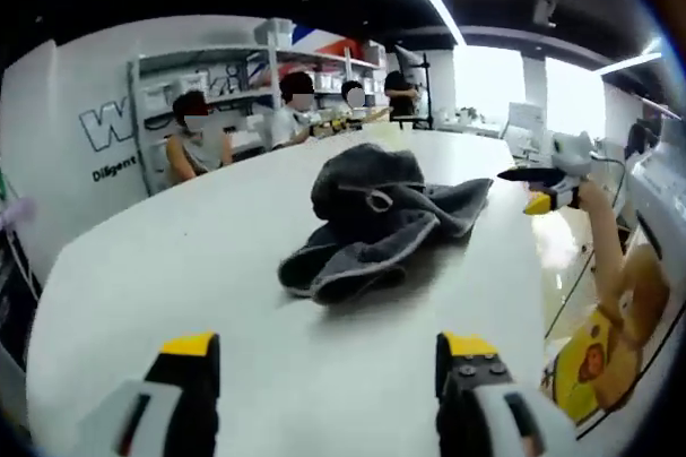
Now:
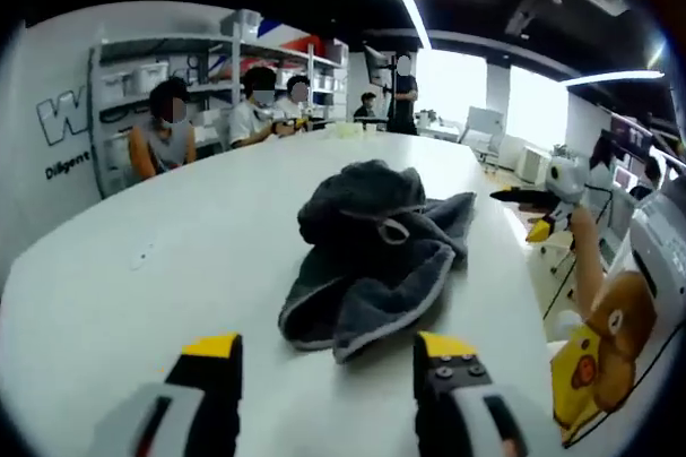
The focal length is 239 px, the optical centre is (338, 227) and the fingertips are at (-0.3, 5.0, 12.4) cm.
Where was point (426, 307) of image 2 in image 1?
[398, 259]
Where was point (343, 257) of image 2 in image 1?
[344, 228]
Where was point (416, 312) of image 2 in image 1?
[387, 263]
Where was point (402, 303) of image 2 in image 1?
[376, 255]
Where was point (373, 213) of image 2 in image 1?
[362, 185]
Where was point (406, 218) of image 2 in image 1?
[393, 191]
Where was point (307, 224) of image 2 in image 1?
[318, 202]
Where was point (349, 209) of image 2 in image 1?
[343, 184]
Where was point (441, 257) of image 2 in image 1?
[422, 222]
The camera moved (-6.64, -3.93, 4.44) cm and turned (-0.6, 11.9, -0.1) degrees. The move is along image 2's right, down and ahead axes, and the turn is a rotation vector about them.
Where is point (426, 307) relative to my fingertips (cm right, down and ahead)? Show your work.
Match in image 1: (398, 259)
Lens distortion: too large to triangulate
Estimated depth ≈ 18.8 cm
Right of the camera ≈ 7.6 cm
Down from the camera ≈ 6.9 cm
From the fingertips = (right, down, depth) - fingertips = (7.6, 6.9, 18.8) - (-0.3, 5.0, 12.4) = (7.9, 1.9, 6.4) cm
If I closed now, would that point be between the fingertips? no
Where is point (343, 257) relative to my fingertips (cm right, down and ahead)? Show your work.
Match in image 1: (344, 228)
Lens distortion: small
Corrected for the turn = (344, 228) rotated by (0.6, -11.9, 0.1) degrees = (294, 225)
Disparity in x = 294 - 343 = -49 px
Pixels from centre = 294 - 338 = -44 px
Depth = (focal length · move right - pixels from centre · move ahead) / disparity = (239 · (-6.64) - (-44) · 4.44) / (-49) = (-1586.96 - (-195.36)) / (-49) = -1391.6 / (-49) = 28.4 cm
Right of the camera = (x - centre x) · depth / focal length = (343 - 338) · 28.4 / 239 = 0.6 cm
Down from the camera = (y - centre y) · depth / focal length = (257 - 227) · 28.4 / 239 = 3.6 cm
From the fingertips = (right, down, depth) - fingertips = (0.6, 3.6, 28.4) - (-0.3, 5.0, 12.4) = (0.9, -1.4, 16.0) cm
If I closed now, would that point be between the fingertips? no
